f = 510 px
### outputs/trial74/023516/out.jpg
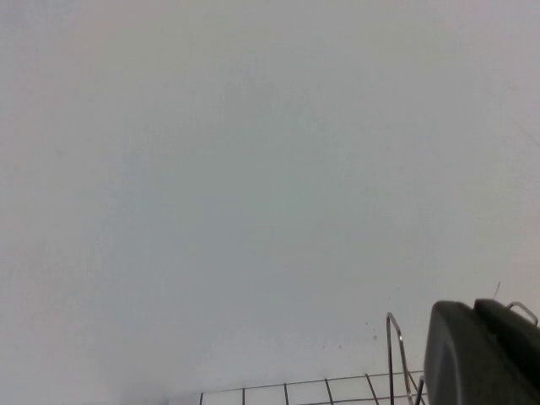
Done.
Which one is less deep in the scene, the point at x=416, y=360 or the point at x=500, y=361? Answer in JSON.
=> {"value": "point at x=500, y=361"}
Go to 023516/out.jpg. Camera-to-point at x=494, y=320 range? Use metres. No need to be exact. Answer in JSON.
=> {"value_m": 0.10}
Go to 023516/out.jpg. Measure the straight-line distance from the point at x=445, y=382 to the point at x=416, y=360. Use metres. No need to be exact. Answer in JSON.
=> {"value_m": 0.54}
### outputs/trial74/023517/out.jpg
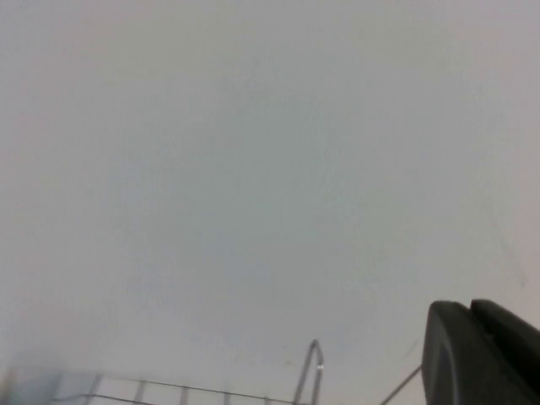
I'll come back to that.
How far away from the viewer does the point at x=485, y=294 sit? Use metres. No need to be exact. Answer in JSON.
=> {"value_m": 0.54}
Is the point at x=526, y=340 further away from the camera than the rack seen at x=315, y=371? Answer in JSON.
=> {"value": false}
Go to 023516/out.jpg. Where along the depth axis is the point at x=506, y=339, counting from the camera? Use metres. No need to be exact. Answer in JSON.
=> {"value_m": 0.09}
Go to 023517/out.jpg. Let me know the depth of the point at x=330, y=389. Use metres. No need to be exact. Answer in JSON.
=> {"value_m": 0.60}
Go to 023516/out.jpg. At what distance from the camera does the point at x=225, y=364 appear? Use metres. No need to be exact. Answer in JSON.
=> {"value_m": 0.59}
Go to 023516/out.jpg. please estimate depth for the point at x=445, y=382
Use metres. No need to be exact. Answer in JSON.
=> {"value_m": 0.10}
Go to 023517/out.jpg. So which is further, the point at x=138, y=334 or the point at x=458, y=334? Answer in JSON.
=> {"value": "point at x=138, y=334"}
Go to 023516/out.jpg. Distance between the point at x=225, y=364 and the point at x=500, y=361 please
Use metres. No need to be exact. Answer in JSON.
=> {"value_m": 0.53}
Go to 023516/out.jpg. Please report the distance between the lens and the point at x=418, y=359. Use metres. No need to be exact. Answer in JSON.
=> {"value_m": 0.59}
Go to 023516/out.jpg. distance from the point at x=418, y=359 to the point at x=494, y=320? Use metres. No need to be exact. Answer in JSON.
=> {"value_m": 0.54}
